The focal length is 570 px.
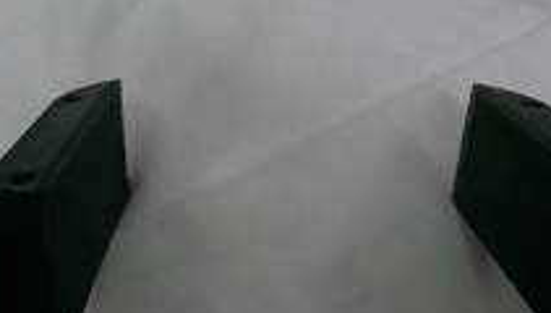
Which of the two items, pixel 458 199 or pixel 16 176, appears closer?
pixel 16 176

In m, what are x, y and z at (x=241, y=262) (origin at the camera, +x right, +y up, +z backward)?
(-0.006, -0.018, -0.101)

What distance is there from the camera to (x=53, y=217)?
0.213 feet

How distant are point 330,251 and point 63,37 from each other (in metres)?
0.071

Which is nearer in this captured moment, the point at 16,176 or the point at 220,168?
the point at 16,176

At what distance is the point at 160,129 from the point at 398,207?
0.047 meters

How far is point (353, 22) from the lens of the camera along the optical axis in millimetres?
124

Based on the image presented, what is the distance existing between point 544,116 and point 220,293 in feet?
0.189

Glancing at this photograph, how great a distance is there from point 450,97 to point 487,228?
0.037 metres

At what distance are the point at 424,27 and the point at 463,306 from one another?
5.8cm

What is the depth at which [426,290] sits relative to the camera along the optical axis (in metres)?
0.102

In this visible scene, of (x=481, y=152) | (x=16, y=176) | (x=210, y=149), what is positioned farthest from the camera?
(x=210, y=149)

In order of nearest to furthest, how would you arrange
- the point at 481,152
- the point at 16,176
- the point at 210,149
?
the point at 16,176
the point at 481,152
the point at 210,149

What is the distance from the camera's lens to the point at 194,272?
100 mm

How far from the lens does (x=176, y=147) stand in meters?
0.109

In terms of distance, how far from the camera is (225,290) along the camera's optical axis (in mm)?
99

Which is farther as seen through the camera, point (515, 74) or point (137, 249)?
point (515, 74)

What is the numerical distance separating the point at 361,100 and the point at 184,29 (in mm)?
41

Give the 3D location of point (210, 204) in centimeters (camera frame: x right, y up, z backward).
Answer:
(-1.2, -0.9, -10.5)

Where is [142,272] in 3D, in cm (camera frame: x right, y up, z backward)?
(-2.3, -2.0, -9.9)

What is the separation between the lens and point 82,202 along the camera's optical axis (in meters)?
0.074

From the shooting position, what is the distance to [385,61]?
0.120 metres

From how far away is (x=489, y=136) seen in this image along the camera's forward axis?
0.086 m
